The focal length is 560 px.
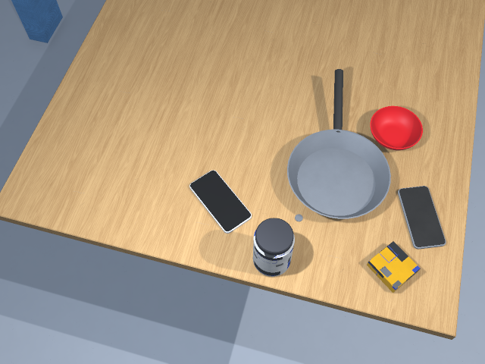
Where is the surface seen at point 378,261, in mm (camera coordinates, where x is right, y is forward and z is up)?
(294, 1214, -171)

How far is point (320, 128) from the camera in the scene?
55.76 inches

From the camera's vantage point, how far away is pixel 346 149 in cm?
137.9

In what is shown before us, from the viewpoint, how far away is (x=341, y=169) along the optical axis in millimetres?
1353

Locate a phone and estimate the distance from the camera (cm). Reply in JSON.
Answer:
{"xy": [220, 201], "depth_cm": 130.7}

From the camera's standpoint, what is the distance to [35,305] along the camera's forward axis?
216.0 centimetres

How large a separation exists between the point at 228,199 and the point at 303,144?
0.738 feet

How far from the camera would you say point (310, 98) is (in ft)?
4.80

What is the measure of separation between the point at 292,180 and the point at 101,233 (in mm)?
457

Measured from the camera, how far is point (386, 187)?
1286 millimetres

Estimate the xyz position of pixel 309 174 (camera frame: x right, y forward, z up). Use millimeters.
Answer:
(161, 1346, 17)

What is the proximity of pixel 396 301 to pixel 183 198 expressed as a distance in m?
0.53

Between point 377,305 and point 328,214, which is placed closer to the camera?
point 377,305

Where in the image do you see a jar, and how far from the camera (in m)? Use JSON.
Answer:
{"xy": [273, 246], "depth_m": 1.115}

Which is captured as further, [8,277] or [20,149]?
[20,149]

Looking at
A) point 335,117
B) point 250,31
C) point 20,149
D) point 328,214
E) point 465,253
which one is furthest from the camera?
point 20,149

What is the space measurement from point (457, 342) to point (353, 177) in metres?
1.10

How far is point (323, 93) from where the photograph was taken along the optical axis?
1.47 metres

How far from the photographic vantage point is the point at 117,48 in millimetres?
1548
